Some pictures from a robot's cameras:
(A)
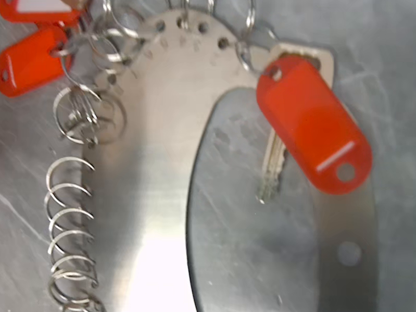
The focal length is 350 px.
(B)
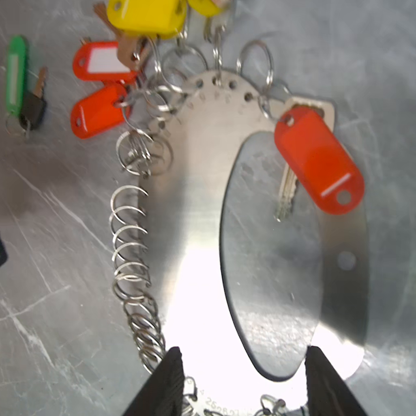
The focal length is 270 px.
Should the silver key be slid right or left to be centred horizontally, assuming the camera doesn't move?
left
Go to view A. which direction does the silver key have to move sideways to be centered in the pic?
left
